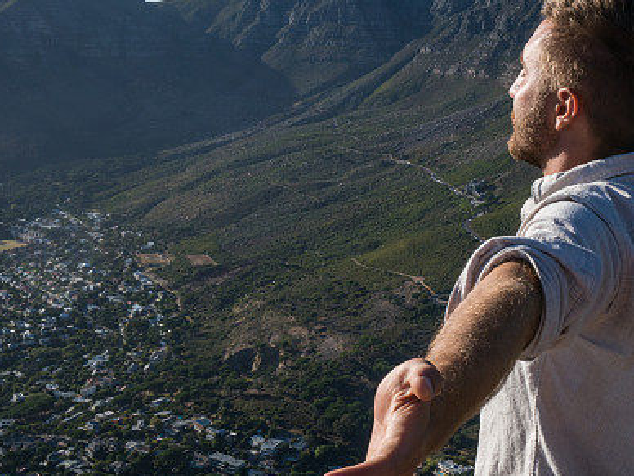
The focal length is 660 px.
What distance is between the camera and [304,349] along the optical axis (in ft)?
188

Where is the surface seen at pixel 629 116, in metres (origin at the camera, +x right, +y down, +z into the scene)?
(1.24, -0.48, 2.51)

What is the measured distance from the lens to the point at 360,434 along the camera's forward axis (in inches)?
1813

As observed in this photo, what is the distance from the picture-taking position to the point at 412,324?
56.7m

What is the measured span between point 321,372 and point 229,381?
7.33 meters

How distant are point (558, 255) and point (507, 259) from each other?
0.49 feet

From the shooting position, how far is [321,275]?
2800 inches

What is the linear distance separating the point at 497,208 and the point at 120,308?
43325mm

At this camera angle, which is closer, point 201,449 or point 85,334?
point 201,449

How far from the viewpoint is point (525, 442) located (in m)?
2.43

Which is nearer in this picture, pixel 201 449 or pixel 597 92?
pixel 597 92

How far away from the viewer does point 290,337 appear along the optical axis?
5960cm

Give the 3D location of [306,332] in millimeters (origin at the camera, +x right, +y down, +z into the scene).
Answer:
(-757, 8208, 59784)

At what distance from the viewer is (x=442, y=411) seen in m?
1.73

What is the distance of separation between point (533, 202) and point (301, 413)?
47.3 m

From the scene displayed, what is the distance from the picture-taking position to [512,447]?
2494 mm

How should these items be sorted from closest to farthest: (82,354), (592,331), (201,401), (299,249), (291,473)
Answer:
1. (592,331)
2. (291,473)
3. (201,401)
4. (82,354)
5. (299,249)

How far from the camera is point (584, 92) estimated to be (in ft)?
8.32

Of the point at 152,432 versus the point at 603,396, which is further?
the point at 152,432

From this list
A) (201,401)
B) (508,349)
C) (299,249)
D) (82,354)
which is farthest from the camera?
(299,249)

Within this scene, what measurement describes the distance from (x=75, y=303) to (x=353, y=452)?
4216 cm

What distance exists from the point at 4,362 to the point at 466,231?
152 ft

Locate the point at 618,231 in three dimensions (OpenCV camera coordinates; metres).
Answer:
(0.98, -0.02, 2.10)
